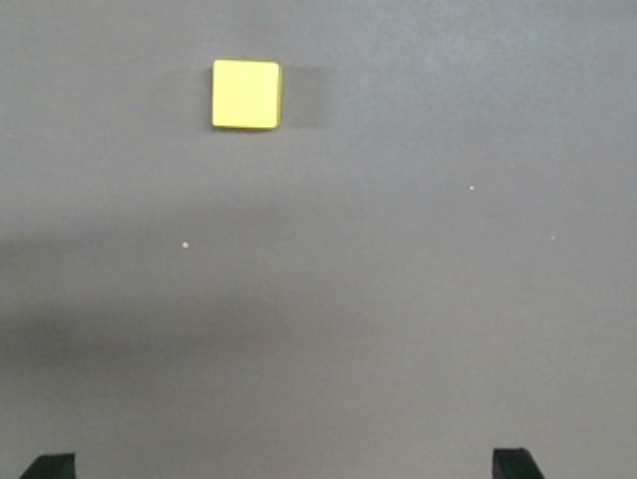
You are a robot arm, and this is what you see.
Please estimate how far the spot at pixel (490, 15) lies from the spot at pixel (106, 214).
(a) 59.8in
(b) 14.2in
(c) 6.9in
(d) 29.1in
(b)

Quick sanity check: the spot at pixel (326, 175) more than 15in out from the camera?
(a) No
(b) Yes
(b)

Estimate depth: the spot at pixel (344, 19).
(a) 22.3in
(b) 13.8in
(a)

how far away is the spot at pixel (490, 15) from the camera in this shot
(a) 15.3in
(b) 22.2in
(b)

